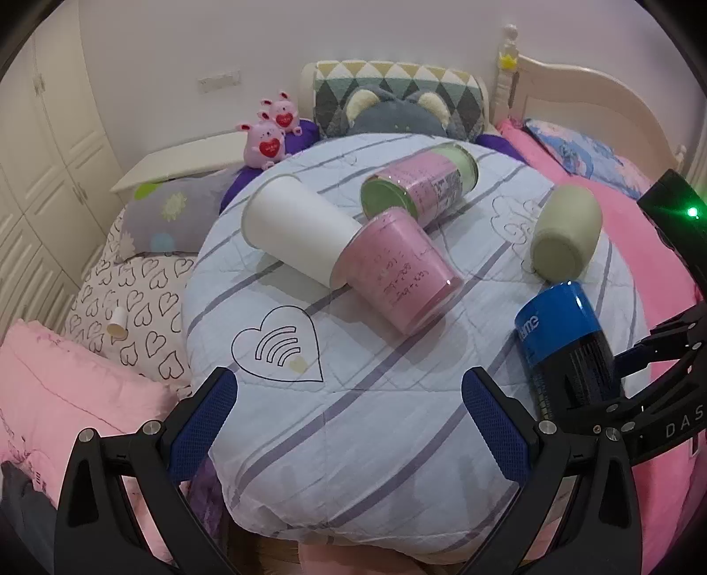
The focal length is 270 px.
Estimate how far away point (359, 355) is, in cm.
18.2
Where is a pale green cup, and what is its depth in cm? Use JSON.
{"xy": [565, 230], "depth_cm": 18.1}
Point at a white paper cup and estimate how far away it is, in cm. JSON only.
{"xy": [300, 230], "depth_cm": 18.8}
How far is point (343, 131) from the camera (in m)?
0.849
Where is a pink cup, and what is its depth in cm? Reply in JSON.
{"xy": [402, 270], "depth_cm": 16.1}
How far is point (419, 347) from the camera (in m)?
0.185
